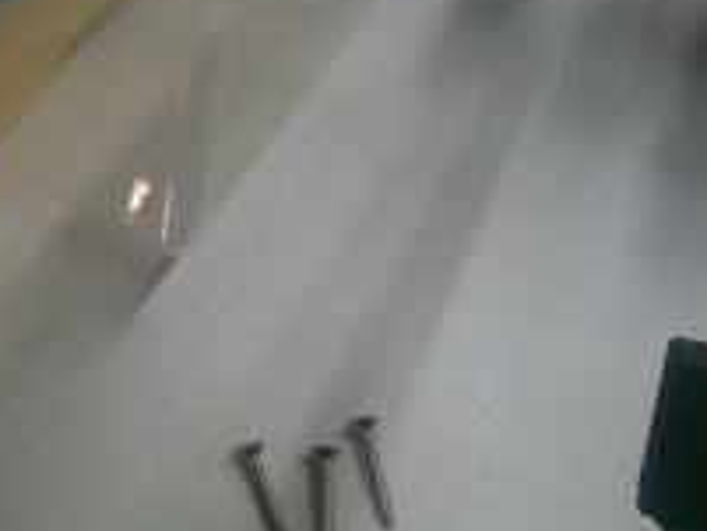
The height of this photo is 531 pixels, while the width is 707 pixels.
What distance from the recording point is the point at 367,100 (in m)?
0.25

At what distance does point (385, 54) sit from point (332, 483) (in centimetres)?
15.9

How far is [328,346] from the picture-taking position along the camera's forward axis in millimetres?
191

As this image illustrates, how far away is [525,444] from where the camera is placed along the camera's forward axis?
18.8 cm

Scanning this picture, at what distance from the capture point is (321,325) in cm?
19.5

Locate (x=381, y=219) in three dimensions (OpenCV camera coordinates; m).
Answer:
(0.007, -0.013, 0.223)

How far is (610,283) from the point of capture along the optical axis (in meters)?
0.23

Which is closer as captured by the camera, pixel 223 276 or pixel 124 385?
pixel 124 385

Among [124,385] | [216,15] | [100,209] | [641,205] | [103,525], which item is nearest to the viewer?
[216,15]

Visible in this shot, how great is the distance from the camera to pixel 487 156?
0.25m

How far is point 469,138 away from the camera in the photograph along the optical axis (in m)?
0.25

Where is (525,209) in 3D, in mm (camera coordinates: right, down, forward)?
(49, -16, 238)

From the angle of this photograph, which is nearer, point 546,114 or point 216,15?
point 216,15

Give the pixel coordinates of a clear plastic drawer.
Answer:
(233, 50)

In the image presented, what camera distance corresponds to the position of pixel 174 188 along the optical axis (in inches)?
5.96

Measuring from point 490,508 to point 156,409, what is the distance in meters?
0.08

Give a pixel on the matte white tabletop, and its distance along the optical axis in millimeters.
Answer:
[546, 297], 219 millimeters

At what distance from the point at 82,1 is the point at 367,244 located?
0.11 metres
